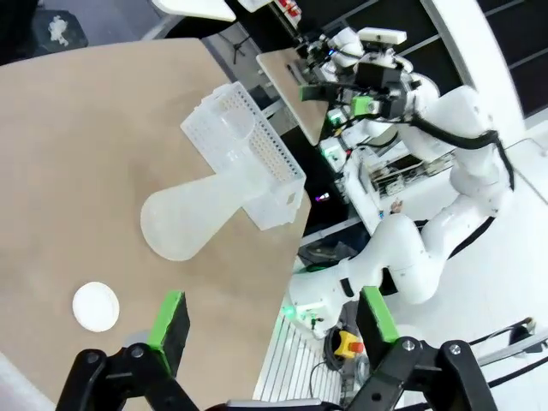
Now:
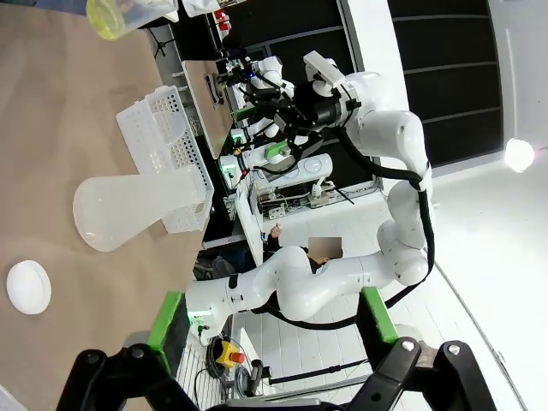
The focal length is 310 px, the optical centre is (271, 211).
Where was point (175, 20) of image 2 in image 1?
[231, 18]
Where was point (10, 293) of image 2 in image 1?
[77, 314]
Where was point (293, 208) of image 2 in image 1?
[410, 179]
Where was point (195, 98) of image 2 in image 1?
[280, 90]
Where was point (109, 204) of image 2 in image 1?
[176, 214]
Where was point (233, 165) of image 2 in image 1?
[335, 147]
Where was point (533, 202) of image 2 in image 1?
out of view
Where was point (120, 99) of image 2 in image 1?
[183, 108]
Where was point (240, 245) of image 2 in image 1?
[358, 227]
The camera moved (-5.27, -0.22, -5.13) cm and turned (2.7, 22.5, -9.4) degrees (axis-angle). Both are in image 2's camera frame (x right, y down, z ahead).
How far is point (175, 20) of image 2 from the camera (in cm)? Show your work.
Same point in image 1: (231, 18)
Lens distortion: too large to triangulate
Depth ~ 106.5 cm
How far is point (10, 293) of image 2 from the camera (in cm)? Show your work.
Same point in image 1: (77, 314)
Lens distortion: too large to triangulate
Depth ~ 20.4 cm
